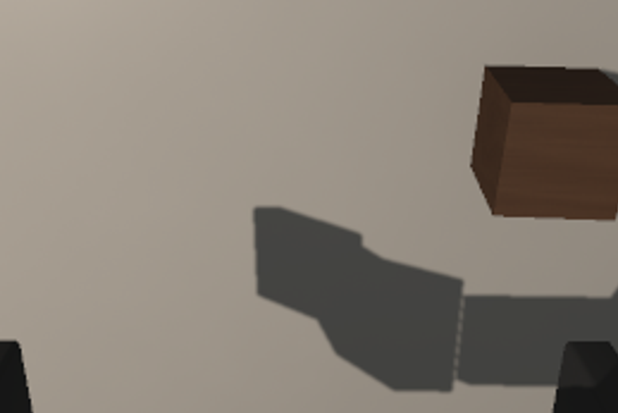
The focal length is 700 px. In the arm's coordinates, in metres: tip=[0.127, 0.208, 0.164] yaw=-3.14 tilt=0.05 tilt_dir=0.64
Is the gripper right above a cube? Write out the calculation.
Cube: at (554, 142)
Going straight down, the gripper lands at: (302, 191)
Error right in the picture ≈ 0.055 m
Error up in the picture ≈ 0.027 m
Picture right, in the arm's axes = (cos(yaw), sin(yaw)) = (cos(-3.14), sin(-3.14)) = (-1.000, -0.002)
Picture up, in the arm's axes = (-sin(yaw), cos(yaw)) = (0.002, -1.000)
Move = error right · picture right + error up · picture up = 0.055 · (-1.000, -0.002) + 0.027 · (0.002, -1.000) = (-0.055, -0.027) m
Target = tip + move = (0.127, 0.208) + (-0.055, -0.027) = (0.072, 0.181) m
Length of the move = √((-0.055)² + (-0.027)²) = 0.061 m
Lined up (within 0.02 m)? 0.061 ≥ 0.02, so no
